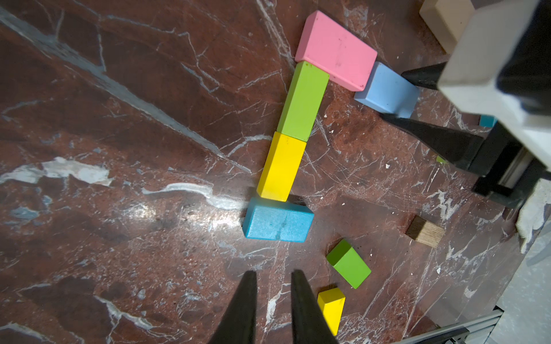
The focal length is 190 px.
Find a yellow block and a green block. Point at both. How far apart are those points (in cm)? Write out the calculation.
Yellow block: at (285, 152), depth ≈ 15.2 cm
Green block: at (310, 79), depth ≈ 14.2 cm
Gap in the image plane ≈ 5.2 cm
Depth gap = 15.2 - 14.2 = 1.0 cm
Straight-line distance = √(gap in the image plane² + depth gap²) = √(5.2² + 1.0²) = 5.3 cm
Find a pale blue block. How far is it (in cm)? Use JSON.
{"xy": [389, 95], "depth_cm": 16.8}
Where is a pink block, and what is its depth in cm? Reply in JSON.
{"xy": [330, 47], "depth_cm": 13.8}
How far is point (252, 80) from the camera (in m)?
0.139
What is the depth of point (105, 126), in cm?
11.7
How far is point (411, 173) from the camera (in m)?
0.233
